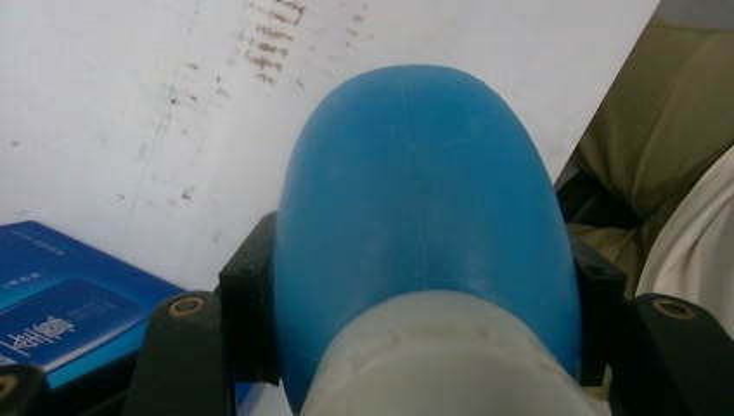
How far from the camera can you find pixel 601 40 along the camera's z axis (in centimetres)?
26.0

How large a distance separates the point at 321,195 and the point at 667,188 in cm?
44.0

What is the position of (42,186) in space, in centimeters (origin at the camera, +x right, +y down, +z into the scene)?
(-28.0, -1.9, 32.1)

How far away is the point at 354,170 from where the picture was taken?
0.078m

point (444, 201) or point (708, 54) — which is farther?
point (708, 54)

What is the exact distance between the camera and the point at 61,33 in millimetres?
295

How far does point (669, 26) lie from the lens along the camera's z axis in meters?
0.354

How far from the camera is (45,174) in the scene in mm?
319

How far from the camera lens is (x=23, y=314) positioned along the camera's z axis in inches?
9.05

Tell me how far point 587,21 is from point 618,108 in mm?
151

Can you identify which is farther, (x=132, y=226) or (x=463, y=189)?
(x=132, y=226)

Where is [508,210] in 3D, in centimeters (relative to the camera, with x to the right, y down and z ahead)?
(2.8, 0.0, 7.5)

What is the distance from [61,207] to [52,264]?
0.210 ft

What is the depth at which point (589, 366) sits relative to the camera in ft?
0.258

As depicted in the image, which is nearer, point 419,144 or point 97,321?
point 419,144

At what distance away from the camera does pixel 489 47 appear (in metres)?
0.267

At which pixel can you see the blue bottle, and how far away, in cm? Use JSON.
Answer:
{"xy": [424, 215], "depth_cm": 7.3}

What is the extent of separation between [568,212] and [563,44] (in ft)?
0.887
